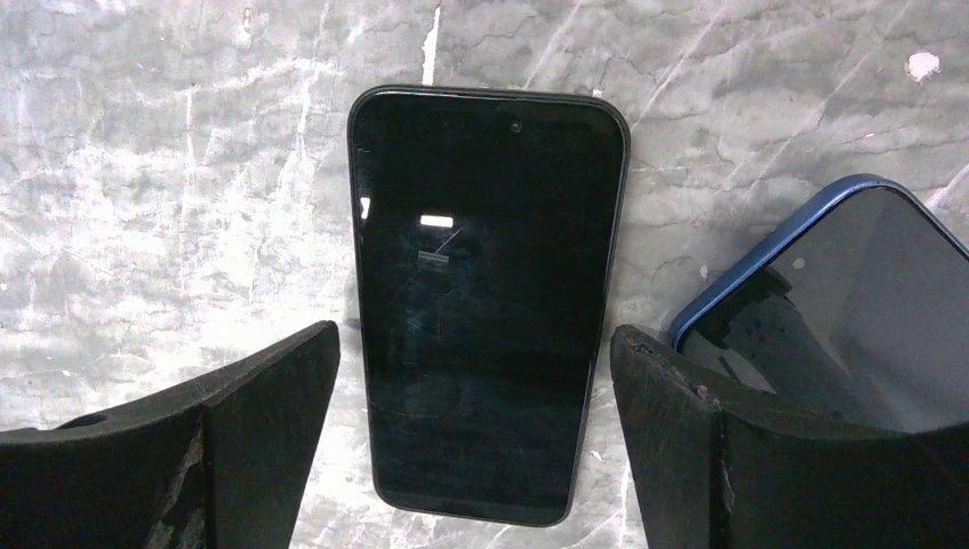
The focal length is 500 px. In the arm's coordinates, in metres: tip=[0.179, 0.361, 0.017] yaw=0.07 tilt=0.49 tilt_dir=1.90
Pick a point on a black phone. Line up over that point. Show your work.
Black phone: at (489, 168)
Where the gripper would land: (474, 333)
Error right in the picture ≈ 0.005 m
Error up in the picture ≈ 0.050 m
Picture right, in the arm's axes = (cos(yaw), sin(yaw)) = (cos(0.07), sin(0.07)) = (0.998, 0.070)
Picture up, in the arm's axes = (-sin(yaw), cos(yaw)) = (-0.070, 0.998)
Move = error right * picture right + error up * picture up = 0.005 * (0.998, 0.070) + 0.050 * (-0.070, 0.998) = (0.001, 0.050) m
New position = tip + move = (0.179, 0.361) + (0.001, 0.050) = (0.180, 0.411) m
Distance to move = sqrt(0.001^2 + 0.050^2) = 0.050 m
Lined up already (within 0.02 m)? 0.050 >= 0.02, so no
